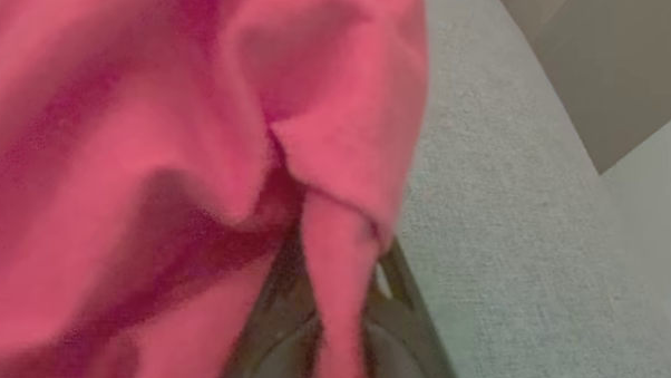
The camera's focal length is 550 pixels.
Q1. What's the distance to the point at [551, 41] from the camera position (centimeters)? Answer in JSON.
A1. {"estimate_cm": 38.4}

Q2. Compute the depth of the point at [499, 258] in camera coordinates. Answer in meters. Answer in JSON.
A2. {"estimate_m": 0.200}

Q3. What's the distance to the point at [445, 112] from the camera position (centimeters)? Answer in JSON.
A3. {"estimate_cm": 23.6}

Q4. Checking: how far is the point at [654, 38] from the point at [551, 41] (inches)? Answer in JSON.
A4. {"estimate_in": 3.3}

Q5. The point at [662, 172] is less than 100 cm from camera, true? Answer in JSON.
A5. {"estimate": true}

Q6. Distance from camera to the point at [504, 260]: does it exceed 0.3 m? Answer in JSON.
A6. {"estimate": false}

